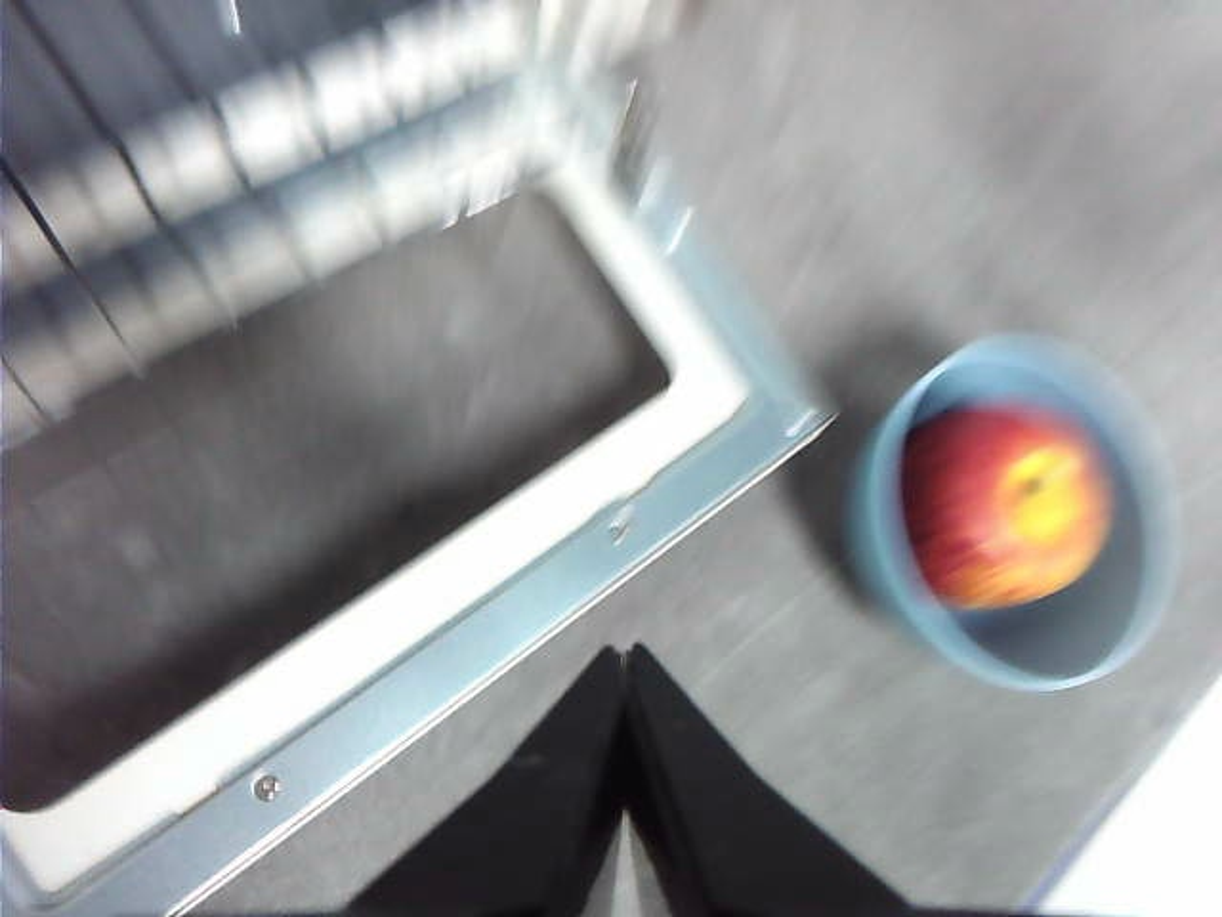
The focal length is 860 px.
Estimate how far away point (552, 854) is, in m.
0.07
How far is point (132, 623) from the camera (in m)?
0.27
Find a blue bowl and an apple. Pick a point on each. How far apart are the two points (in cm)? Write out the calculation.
Blue bowl: pixel (1058, 640), depth ≈ 32.1 cm
Apple: pixel (1007, 488), depth ≈ 30.1 cm
Gap across the image ≈ 6.3 cm
Depth gap = 32.1 - 30.1 = 2.0 cm
Distance = √(gap across the image² + depth gap²) = √(6.3² + 2.0²) = 6.6 cm
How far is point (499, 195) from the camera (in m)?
0.34
